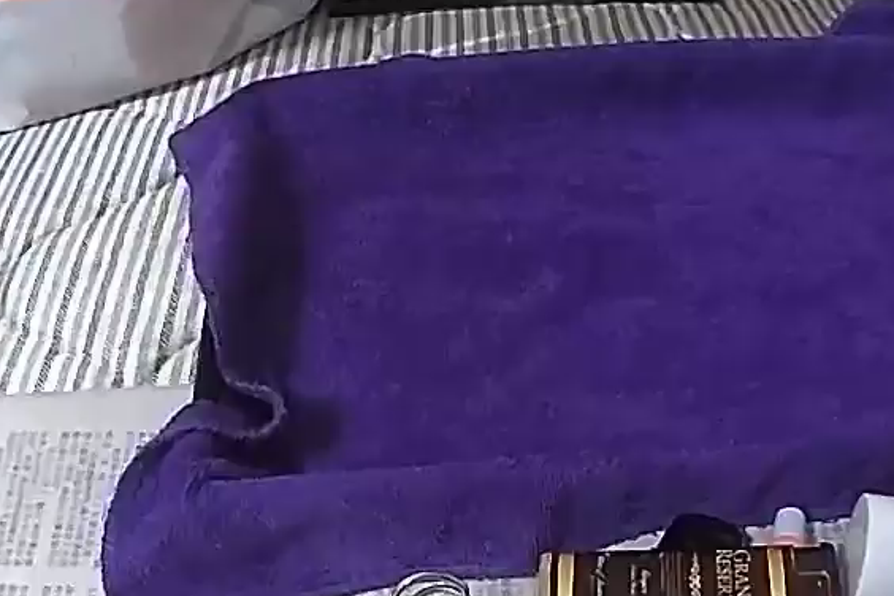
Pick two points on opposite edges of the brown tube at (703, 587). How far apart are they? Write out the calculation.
Real size ≈ 8.1 cm
Edges: (538, 591), (843, 584)
Size in the image = √((843 − 538)² + (591 − 584)²) = 305 px
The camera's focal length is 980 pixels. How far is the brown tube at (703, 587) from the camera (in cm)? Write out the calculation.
Distance = focal length × real size / size in the image = 980 × 8.1 / 305 = 26.0 cm
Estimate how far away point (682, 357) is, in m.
0.32
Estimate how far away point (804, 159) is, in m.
0.39
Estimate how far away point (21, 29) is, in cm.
38.5
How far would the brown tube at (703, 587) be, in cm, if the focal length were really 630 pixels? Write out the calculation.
Distance = focal length × real size / size in the image = 630 × 8.1 / 305 = 16.7 cm
